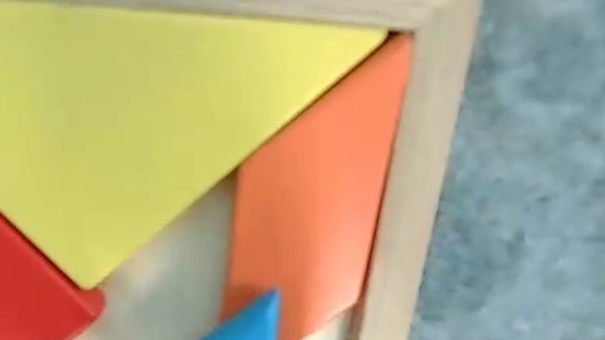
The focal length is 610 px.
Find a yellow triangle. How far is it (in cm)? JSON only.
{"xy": [90, 118], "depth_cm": 10.2}
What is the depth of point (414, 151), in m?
0.105
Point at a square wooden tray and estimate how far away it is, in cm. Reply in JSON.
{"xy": [171, 281], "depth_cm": 12.1}
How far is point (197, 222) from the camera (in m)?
0.116
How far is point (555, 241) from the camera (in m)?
0.118
